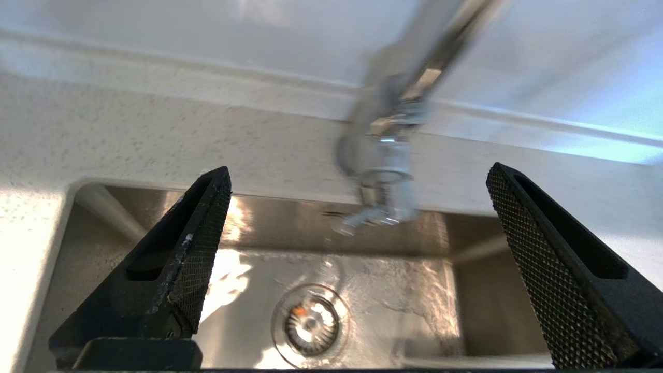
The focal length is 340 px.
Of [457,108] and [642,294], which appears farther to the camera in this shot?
[457,108]

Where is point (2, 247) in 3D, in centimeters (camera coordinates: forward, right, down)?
(25.1, -24.9, 4.4)

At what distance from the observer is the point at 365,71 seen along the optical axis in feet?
1.034

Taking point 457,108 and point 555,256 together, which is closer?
point 555,256

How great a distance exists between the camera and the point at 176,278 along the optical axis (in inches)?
2.98

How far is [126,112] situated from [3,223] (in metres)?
0.128

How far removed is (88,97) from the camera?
30.7 cm

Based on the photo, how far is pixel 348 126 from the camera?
1.203 feet

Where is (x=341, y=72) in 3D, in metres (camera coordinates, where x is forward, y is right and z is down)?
(0.317, 0.008, -0.110)

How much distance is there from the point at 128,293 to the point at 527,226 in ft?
0.323

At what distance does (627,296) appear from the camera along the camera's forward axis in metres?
0.066

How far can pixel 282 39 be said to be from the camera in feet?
0.929

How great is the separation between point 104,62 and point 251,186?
0.539ft

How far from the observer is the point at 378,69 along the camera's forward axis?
1.024 feet

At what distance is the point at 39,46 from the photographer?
273mm

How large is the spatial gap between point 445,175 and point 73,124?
1.187 ft

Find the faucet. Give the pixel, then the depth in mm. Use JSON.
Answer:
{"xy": [393, 129], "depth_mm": 269}
